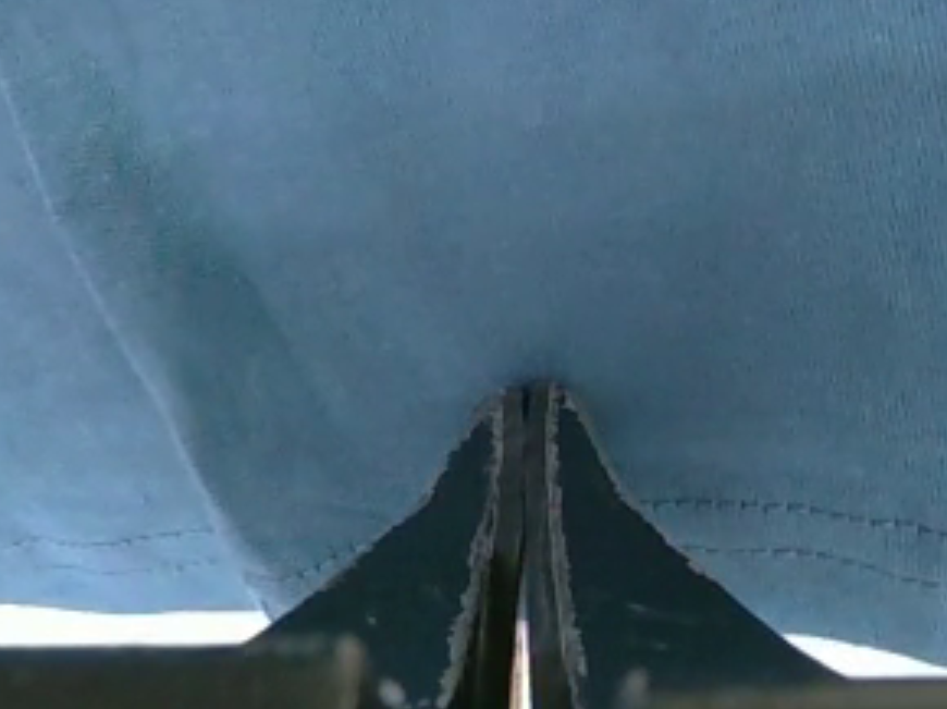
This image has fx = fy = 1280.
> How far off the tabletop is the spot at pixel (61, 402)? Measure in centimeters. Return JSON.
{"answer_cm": 0.0}
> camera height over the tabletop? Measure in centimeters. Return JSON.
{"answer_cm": 11.1}
